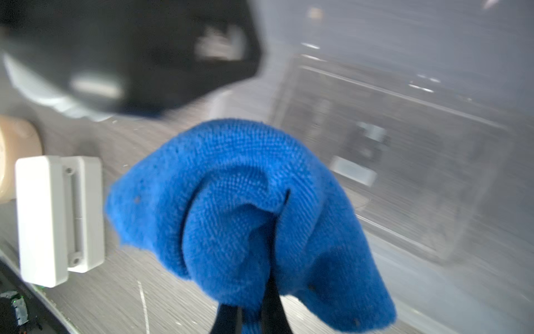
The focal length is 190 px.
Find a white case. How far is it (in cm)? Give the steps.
Position in the image: (58, 217)
Endpoints: (57, 156), (63, 282)
Apparent span = √((63 − 57)² + (282 − 156)²) = 126 px
Real span ≈ 13.6 cm
Depth = focal length × real span / apparent span = 190 × 13.6 / 126 = 20.5 cm
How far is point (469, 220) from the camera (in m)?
0.152
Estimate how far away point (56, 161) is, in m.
0.213
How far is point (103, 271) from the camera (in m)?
0.265
